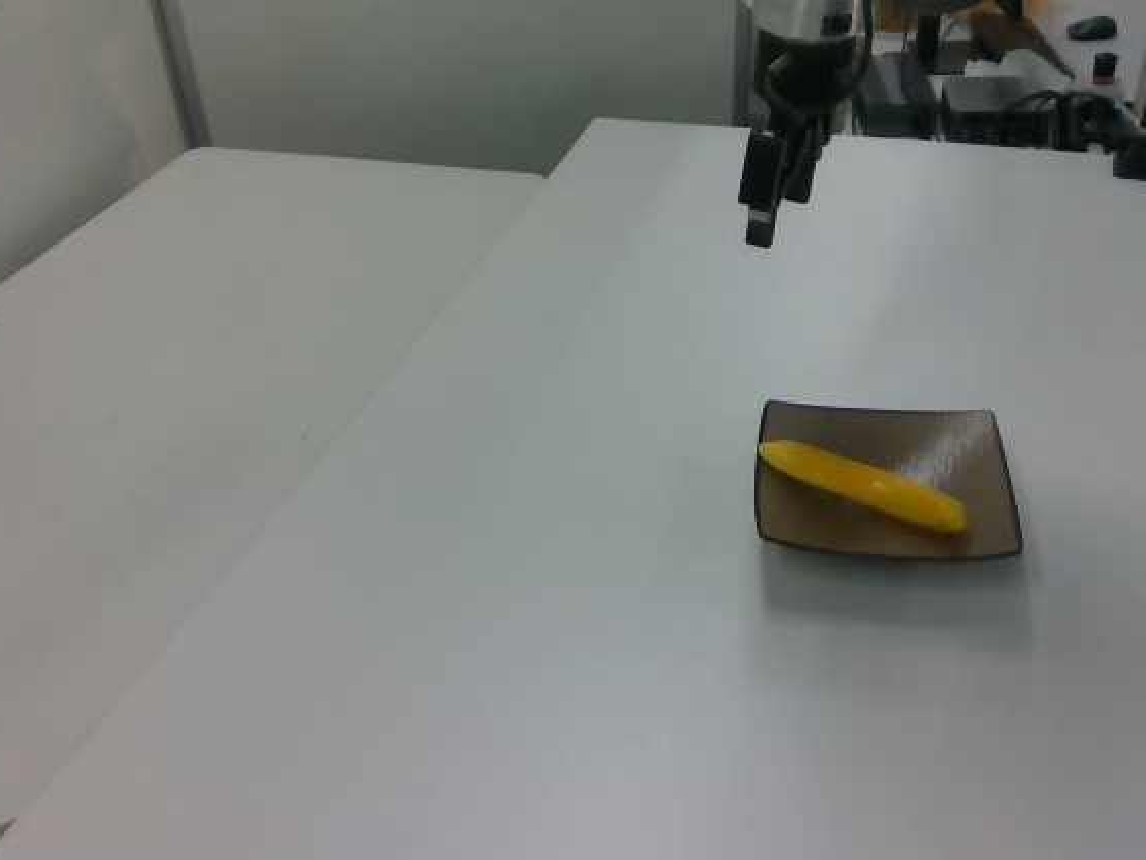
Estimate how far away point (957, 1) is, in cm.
81.1
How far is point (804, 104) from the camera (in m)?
0.968
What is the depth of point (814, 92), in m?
0.962
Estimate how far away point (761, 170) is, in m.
0.975
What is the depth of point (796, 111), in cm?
97.2
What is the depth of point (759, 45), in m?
0.972
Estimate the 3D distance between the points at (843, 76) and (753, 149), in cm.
8.9
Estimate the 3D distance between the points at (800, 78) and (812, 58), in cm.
1.8
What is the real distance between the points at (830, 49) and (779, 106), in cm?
5.6
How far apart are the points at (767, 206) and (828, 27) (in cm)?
14.0
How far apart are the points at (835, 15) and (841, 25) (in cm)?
0.9
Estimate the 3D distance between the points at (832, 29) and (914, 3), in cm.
10.8
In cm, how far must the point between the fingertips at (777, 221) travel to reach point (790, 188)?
4.6
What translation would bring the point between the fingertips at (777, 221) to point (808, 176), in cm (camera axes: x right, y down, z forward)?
2.9, -4.1, 1.1
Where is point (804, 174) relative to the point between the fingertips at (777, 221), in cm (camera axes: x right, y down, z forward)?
2.6, -4.3, 1.2
